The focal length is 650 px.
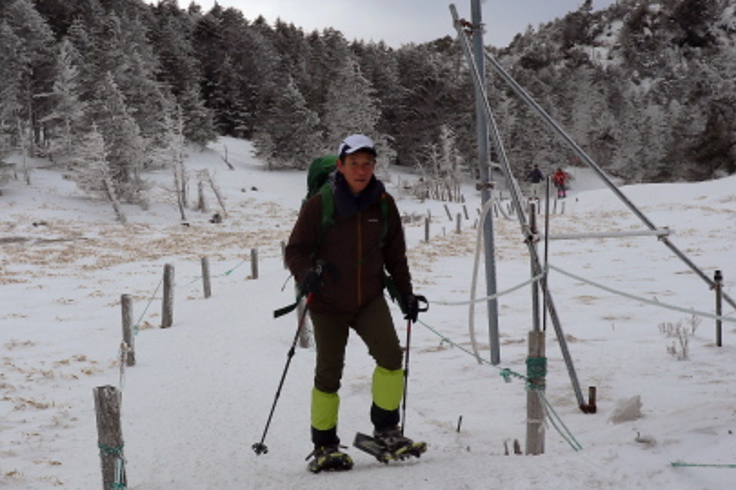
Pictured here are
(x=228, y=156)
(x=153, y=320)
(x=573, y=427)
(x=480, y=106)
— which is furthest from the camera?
(x=228, y=156)

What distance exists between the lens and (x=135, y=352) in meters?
9.79

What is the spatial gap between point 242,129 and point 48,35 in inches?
898

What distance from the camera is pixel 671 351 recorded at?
26.3ft

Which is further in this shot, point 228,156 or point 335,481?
point 228,156

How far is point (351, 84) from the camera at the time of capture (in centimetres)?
5529

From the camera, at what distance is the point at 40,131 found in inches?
2136

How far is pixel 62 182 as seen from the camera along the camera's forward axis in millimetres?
46476

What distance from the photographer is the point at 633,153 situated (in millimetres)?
70500

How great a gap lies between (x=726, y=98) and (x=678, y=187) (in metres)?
21.0

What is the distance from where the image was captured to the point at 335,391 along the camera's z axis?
15.4 feet

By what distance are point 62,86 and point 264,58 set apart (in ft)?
93.4

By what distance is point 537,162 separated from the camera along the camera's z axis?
65.8 m

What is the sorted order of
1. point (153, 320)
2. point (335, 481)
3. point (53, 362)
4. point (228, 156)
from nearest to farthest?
1. point (335, 481)
2. point (53, 362)
3. point (153, 320)
4. point (228, 156)

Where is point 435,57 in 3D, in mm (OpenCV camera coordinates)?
(7635, -22435, 80349)

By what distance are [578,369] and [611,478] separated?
3901 millimetres

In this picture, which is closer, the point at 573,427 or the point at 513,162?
the point at 573,427

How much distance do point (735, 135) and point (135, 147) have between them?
2028 inches

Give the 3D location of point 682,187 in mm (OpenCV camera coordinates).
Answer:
(21644, -3879, 48317)

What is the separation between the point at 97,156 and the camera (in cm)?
3937

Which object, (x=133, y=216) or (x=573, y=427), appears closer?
(x=573, y=427)

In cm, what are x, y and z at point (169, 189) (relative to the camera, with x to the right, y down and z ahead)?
(-1422, -395, 4497)

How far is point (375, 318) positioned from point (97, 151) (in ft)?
126
